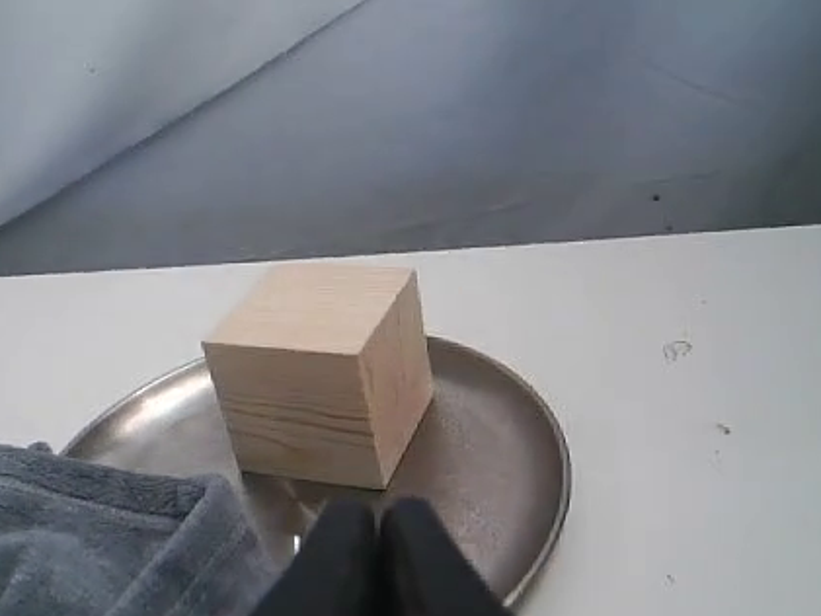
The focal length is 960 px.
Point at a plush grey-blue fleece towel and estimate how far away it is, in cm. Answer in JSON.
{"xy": [88, 581], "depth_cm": 41.0}
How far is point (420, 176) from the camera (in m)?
0.935
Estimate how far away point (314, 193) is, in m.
0.963
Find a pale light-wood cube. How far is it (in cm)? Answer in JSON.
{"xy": [318, 363], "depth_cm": 43.2}
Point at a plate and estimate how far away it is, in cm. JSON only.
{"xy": [488, 455], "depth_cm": 47.4}
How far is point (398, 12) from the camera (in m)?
0.837
